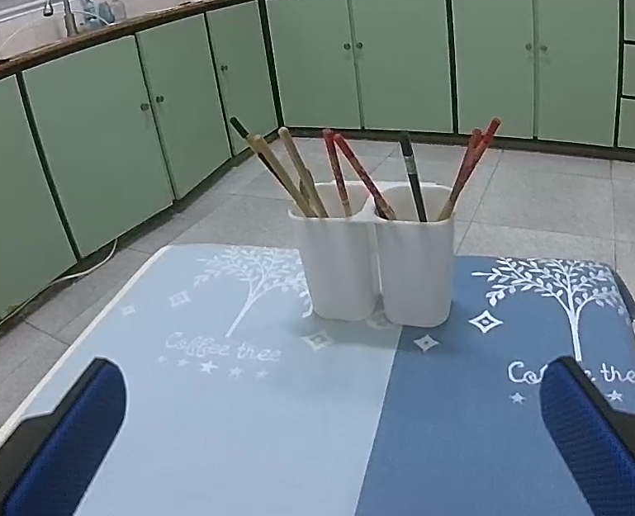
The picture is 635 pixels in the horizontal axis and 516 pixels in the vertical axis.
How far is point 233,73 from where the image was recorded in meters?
2.227

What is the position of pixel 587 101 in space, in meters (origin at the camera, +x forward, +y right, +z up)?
(1.838, 1.135, 0.646)

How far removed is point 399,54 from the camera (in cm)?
214.1

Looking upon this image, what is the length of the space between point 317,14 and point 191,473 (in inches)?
89.00

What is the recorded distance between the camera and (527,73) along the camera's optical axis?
190.6cm

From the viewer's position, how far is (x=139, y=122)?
1.765 meters

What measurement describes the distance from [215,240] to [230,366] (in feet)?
4.427

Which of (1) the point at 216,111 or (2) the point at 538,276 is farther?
(1) the point at 216,111

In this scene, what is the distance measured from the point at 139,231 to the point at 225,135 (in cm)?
61.7

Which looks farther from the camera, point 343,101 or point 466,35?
point 343,101

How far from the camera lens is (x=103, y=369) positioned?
0.102m

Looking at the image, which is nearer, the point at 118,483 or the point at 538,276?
the point at 118,483

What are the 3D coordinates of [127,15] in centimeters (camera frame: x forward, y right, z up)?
(222.8, -97.7, 121.2)

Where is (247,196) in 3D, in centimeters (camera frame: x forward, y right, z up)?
(207.5, -29.1, 25.1)

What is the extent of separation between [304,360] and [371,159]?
184.4 cm

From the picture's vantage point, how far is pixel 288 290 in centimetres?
57.7

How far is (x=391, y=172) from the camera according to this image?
2.076 metres

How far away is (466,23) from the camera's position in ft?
6.276

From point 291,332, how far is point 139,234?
1565 millimetres

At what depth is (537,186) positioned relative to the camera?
1810 millimetres

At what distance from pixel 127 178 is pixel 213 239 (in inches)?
15.78

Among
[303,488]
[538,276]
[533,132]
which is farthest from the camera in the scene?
[533,132]

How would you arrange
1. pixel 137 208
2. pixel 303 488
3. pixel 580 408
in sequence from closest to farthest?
pixel 580 408
pixel 303 488
pixel 137 208
